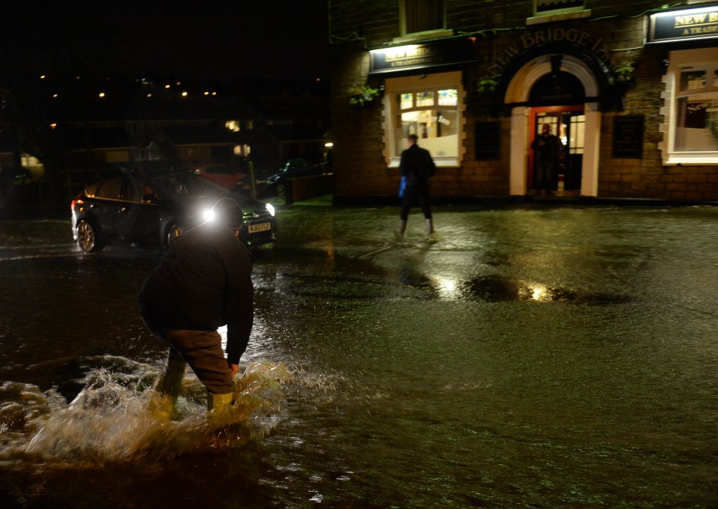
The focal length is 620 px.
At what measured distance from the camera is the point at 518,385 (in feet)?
16.4

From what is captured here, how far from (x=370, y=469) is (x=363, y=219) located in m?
11.7

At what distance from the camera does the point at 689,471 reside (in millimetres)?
3631

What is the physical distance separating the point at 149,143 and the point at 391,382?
205 feet

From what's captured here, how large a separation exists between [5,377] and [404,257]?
20.5ft

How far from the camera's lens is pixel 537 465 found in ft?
12.4

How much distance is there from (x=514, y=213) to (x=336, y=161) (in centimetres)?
651

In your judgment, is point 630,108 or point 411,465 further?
point 630,108

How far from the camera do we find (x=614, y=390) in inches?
189

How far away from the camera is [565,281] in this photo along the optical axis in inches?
328

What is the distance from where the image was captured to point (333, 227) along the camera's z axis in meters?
14.3

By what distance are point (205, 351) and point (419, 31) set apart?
1527 centimetres

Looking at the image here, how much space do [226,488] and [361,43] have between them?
53.5ft

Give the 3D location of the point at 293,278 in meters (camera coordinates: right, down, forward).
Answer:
(-0.98, 0.36, 9.26)

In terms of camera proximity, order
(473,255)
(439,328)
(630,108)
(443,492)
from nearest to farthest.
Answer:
(443,492) < (439,328) < (473,255) < (630,108)

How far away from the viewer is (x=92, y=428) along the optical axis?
4238 mm

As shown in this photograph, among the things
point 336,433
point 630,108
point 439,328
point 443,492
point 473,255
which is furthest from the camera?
point 630,108

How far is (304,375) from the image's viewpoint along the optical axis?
5363 millimetres

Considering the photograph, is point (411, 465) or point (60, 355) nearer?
point (411, 465)

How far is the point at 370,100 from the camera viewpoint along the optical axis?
1806 centimetres

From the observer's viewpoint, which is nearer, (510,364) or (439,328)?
(510,364)

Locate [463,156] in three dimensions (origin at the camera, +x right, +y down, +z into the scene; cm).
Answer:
(287, -270, 1706)

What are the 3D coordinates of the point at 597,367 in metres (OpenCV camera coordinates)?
(2.03, 0.96, 5.29)
